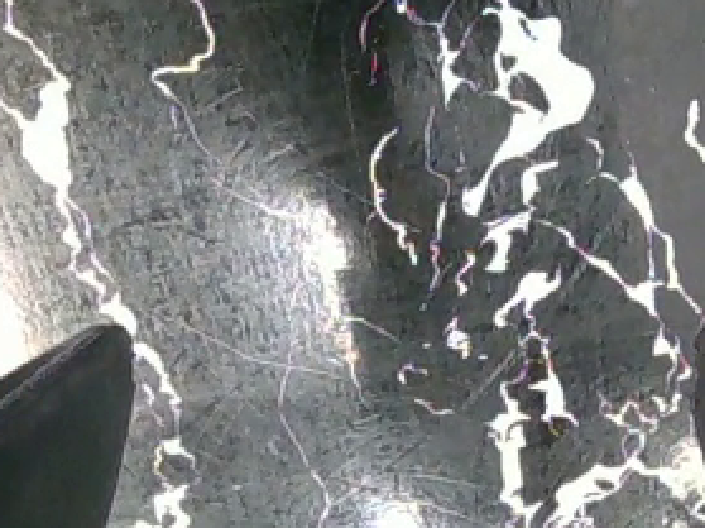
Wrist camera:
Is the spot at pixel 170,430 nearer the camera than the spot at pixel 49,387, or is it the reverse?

the spot at pixel 49,387

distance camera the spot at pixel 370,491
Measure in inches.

12.2 inches

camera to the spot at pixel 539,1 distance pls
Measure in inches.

9.6 inches

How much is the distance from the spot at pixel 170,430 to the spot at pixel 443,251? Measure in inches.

3.7 inches

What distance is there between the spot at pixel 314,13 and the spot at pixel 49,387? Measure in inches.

5.7 inches

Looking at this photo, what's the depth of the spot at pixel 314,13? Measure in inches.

9.5 inches

